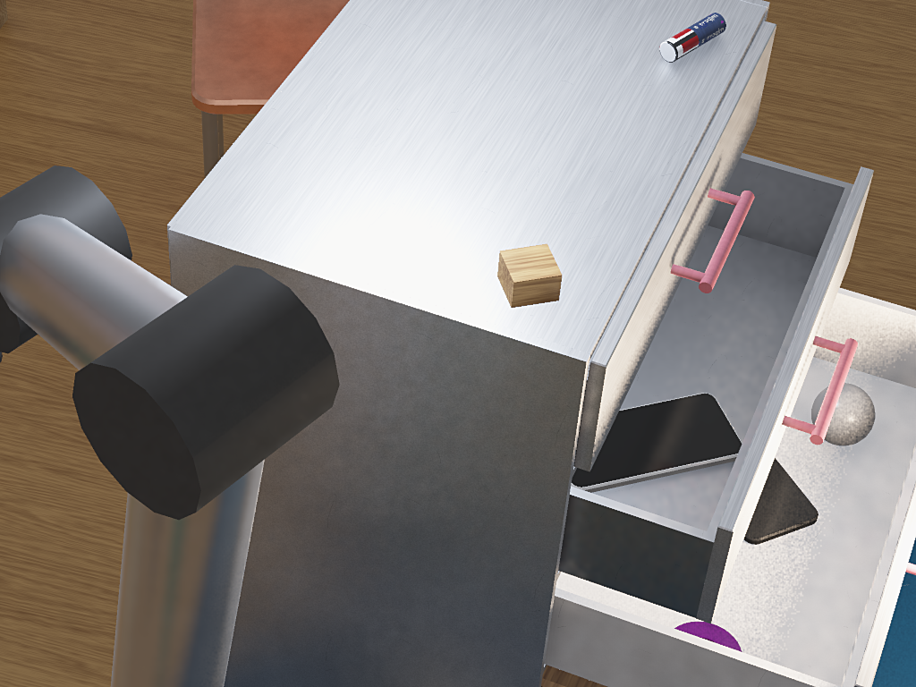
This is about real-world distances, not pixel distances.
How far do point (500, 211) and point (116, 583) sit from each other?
1801 millimetres

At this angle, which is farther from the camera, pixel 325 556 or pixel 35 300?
pixel 325 556

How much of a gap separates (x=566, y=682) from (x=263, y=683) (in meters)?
0.273

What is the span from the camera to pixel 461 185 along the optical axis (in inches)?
55.62

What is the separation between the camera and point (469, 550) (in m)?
1.463

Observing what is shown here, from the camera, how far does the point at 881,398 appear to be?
1.786 meters

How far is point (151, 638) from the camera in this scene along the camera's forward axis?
120.4 cm

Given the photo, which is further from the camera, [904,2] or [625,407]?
[904,2]

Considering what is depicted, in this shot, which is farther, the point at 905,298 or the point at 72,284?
the point at 905,298

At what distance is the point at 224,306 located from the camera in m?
1.043

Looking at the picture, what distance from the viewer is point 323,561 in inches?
60.79

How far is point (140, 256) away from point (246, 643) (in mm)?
2023

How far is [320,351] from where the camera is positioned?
3.465 feet

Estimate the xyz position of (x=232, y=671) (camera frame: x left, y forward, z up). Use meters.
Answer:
(0.205, 1.704, -0.297)

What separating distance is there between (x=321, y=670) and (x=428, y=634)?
14.2 centimetres

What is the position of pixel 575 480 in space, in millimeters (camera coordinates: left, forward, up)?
(-95, 1515, -111)

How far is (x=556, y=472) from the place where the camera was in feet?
4.484
